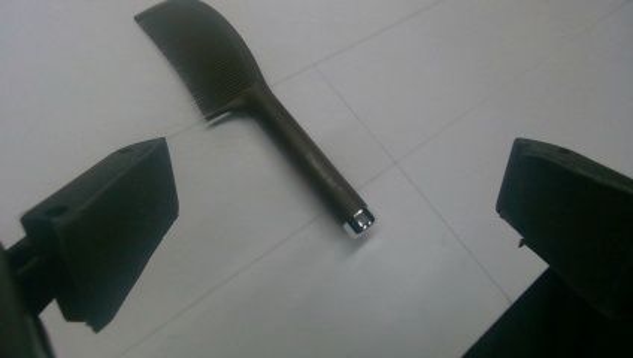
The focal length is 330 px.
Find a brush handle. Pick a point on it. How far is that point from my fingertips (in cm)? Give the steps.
Where the fingertips would meet: at (330, 165), depth ≈ 10.8 cm
Brush handle: at (339, 196), depth ≈ 18.2 cm
Forward = object depth - fingertip depth = 18.2 - 10.8 = 7.4 cm
Right of the fingertips ≈ 0.8 cm
Down from the fingertips ≈ 1.4 cm
Straight-line distance = √(forward² + right² + down²) = √(7.4² + 0.8² + 1.4²) = 7.6 cm
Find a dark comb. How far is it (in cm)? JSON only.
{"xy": [199, 41], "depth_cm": 22.4}
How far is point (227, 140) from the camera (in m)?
0.20
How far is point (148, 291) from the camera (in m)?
0.17
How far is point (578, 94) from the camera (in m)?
0.26
